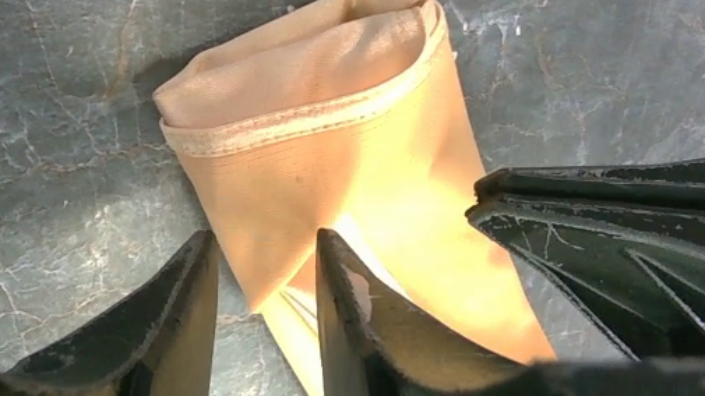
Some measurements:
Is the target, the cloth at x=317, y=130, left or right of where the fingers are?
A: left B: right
B

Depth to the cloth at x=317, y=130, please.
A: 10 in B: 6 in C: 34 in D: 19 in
B

